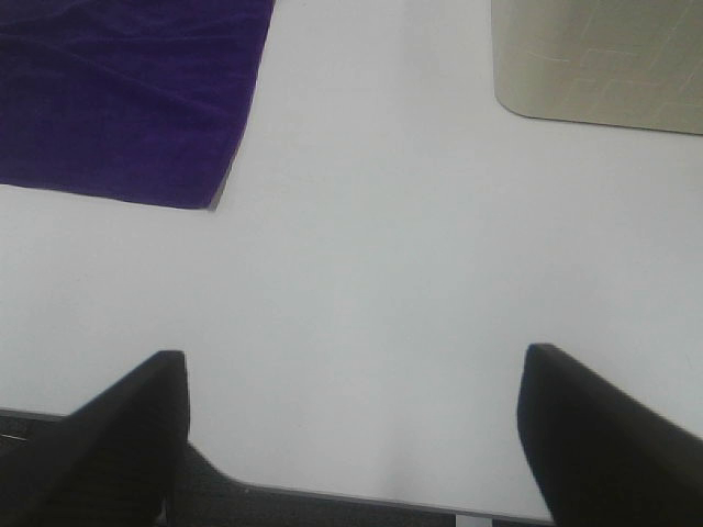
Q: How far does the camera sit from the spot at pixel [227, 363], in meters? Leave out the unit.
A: 0.351
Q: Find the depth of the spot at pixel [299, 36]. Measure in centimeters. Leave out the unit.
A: 52.8
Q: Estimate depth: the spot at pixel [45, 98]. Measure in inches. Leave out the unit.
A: 18.2
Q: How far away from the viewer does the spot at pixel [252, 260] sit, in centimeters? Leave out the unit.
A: 39.3
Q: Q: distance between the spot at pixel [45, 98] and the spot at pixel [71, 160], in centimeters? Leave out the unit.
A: 7.5
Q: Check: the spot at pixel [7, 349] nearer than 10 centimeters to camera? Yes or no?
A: No.
